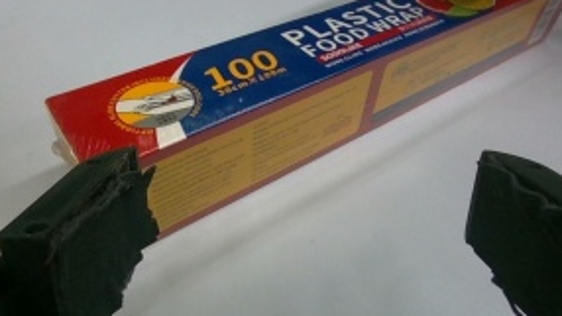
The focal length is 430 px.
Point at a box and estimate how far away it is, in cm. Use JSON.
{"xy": [293, 91], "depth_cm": 18.3}
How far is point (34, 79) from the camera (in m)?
0.265
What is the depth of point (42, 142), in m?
0.228
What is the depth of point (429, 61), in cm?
23.5
